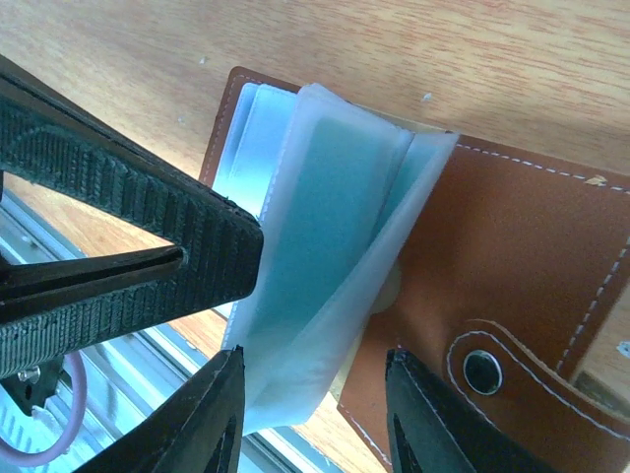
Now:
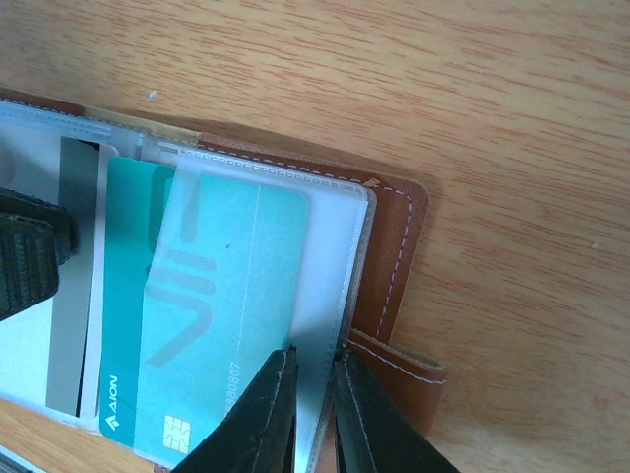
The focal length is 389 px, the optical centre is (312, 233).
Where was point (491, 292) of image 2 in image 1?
out of view
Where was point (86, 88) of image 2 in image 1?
[365, 87]
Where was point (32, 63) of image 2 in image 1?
[321, 65]
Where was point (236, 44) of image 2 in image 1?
[517, 60]
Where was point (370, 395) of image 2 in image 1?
on the gripper
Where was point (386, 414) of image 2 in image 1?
on the gripper
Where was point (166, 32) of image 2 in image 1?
[451, 47]
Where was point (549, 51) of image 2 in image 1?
out of view
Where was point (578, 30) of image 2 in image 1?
out of view
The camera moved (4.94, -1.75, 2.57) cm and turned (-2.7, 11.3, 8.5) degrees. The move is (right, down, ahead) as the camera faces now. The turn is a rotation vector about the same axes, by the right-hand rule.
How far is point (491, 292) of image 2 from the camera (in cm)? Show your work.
Same point in image 1: out of view, so can't triangulate
Depth ≈ 9.1 cm
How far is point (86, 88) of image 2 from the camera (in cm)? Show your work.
Same point in image 1: (365, 87)
Lens distortion: small
With the camera's turn undone = (365, 87) rotated by (2.7, -11.3, -8.5) degrees = (265, 65)
Disparity in x = 265 - 86 = 179 px
Pixels from centre = 265 - 312 = -47 px
Depth = (focal length · move right - pixels from centre · move ahead) / disparity = (389 · 4.94 - (-47) · 2.57) / 179 = (1921.66 - (-120.79)) / 179 = 2042.45 / 179 = 11.4 cm
